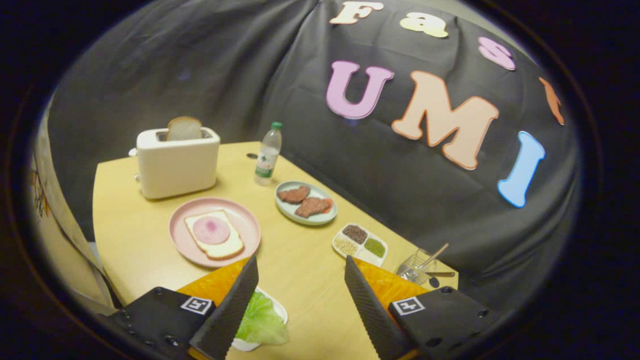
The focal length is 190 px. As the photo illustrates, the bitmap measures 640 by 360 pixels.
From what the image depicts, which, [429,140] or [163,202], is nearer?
[163,202]

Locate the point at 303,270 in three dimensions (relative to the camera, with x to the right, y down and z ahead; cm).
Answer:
(-3.5, 23.2, 37.0)

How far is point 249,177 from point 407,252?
2.040 ft

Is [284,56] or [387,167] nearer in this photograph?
[387,167]

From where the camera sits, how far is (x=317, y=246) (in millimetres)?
451

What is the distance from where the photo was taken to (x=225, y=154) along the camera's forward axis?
2.387 feet

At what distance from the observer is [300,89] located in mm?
795

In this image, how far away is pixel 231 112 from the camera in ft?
2.690

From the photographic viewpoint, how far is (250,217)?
0.422 meters

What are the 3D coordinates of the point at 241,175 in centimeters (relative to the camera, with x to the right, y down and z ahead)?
(-28.1, -2.2, 63.4)

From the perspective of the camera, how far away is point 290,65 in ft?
2.569

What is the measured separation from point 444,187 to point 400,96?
0.396 metres

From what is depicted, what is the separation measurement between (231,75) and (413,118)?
82.4 cm

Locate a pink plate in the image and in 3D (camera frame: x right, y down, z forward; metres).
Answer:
(184, 241), at (-0.275, 0.144, 0.288)

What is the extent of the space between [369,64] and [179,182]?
0.795 meters

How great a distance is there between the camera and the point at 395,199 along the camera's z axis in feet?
2.173

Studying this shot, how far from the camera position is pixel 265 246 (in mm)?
399

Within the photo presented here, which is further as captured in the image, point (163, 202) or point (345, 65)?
point (345, 65)
